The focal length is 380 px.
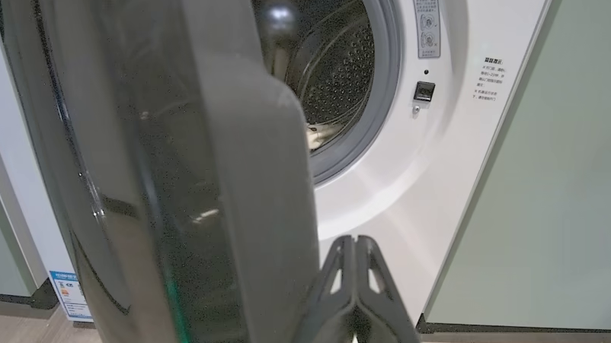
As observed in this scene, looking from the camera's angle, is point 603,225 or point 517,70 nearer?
point 517,70

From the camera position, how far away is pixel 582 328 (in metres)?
0.627

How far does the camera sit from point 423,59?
1.329 ft

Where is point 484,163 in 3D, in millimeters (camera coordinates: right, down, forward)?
(226, -10, 450)

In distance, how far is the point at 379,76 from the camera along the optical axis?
421 mm

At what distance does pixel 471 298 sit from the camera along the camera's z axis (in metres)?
0.583

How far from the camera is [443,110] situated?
0.429m

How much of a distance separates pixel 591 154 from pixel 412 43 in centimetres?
27.9

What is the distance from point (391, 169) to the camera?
478 mm

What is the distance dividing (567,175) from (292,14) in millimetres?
529

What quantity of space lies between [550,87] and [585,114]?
65 mm

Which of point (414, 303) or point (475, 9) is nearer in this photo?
point (475, 9)

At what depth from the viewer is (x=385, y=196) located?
49.3 centimetres

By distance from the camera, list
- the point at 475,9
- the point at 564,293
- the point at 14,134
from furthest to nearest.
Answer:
the point at 564,293 → the point at 14,134 → the point at 475,9

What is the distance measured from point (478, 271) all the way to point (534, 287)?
0.386 feet

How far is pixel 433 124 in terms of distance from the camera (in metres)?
0.442

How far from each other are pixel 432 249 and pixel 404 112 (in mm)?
217

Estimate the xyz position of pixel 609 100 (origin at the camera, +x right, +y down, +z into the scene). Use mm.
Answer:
(355, -86, 395)

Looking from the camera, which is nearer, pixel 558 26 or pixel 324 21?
pixel 558 26

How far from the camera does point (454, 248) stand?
0.528 metres

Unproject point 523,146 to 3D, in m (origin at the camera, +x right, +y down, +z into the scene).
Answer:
(0.268, -0.031, 0.433)

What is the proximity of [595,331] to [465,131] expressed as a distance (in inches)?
22.82

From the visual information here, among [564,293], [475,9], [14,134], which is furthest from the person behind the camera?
[564,293]
